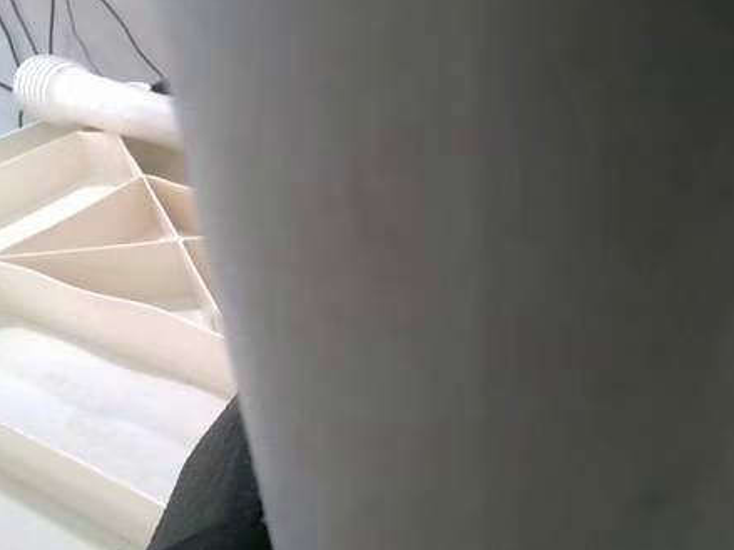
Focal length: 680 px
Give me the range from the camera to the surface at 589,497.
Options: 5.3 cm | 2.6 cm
5.3 cm
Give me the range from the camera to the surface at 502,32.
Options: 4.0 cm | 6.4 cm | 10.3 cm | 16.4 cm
4.0 cm
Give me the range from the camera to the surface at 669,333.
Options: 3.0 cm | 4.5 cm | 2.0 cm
4.5 cm
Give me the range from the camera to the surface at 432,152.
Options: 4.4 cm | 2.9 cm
4.4 cm
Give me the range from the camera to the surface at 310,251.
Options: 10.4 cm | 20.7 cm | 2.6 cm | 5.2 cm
5.2 cm
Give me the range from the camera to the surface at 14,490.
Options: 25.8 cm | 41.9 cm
25.8 cm
